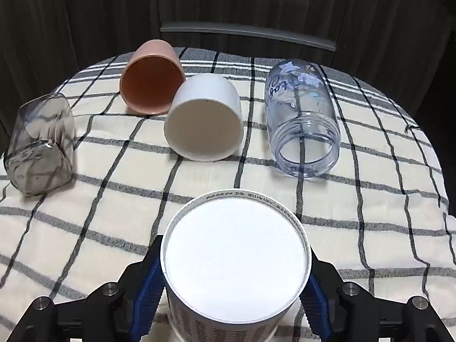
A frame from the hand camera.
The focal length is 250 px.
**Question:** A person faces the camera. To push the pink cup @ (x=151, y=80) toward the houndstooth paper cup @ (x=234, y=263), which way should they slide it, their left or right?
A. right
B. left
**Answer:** B

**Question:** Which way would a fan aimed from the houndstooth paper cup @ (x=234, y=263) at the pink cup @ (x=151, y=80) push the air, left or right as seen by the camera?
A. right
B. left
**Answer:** B

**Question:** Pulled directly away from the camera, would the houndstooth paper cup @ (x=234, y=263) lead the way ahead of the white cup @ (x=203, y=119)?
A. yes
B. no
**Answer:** B

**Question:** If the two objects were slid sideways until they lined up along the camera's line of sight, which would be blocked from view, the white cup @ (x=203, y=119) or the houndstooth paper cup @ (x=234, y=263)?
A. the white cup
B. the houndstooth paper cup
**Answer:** A

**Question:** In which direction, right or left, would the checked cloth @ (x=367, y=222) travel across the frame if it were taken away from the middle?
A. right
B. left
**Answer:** A

